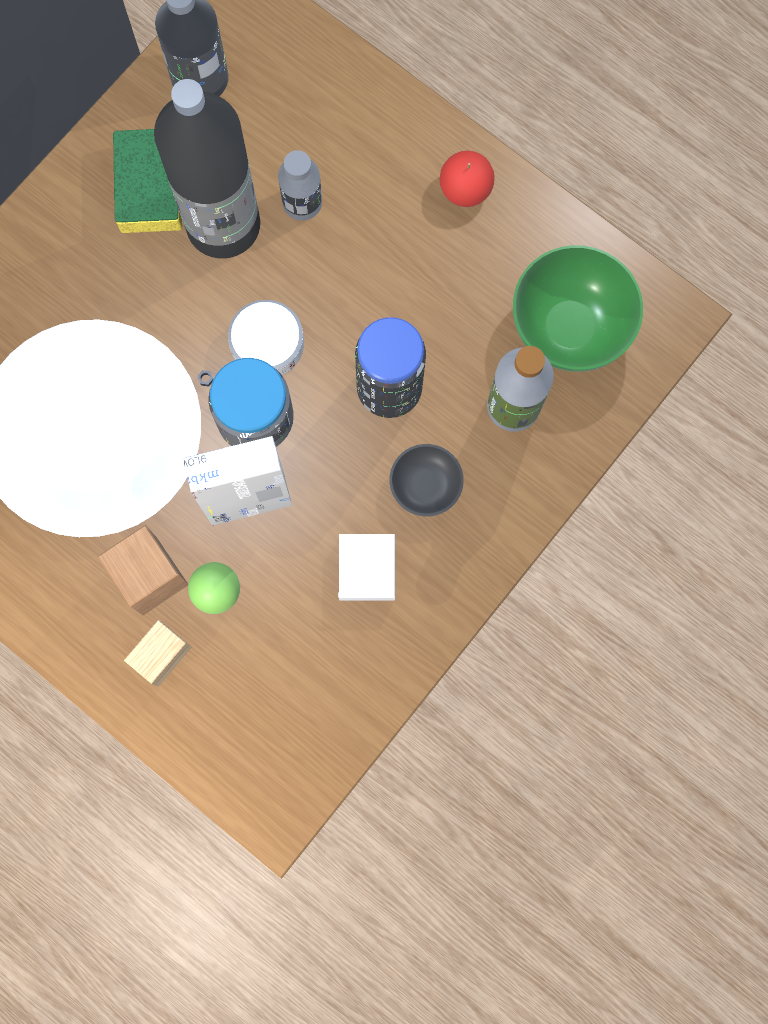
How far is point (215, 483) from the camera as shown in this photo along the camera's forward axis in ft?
4.488

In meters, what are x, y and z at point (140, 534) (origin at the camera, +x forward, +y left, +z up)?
(1.460, 0.259, -0.024)

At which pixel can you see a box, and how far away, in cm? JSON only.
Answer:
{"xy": [366, 567], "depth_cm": 151.0}

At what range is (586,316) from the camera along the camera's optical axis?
5.219 ft

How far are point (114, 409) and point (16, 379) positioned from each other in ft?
0.379

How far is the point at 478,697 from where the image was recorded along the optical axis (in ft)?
7.691

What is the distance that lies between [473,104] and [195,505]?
130.8 centimetres

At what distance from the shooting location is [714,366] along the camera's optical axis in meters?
2.459

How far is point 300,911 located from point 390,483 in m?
1.027

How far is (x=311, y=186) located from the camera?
5.059 feet

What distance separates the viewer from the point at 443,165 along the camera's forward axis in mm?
1588

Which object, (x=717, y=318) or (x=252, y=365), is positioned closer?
(x=252, y=365)

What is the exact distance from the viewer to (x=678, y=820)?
230.7 cm

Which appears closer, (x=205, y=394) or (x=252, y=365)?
(x=252, y=365)

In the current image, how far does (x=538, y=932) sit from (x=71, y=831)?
0.795 m

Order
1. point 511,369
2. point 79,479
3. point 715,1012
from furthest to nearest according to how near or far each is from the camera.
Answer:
point 715,1012 → point 79,479 → point 511,369

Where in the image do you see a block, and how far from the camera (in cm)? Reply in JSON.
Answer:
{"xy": [142, 570], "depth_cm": 145.2}

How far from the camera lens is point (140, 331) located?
5.140 ft

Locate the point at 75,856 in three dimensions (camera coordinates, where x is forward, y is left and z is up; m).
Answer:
(2.291, 0.514, -0.574)
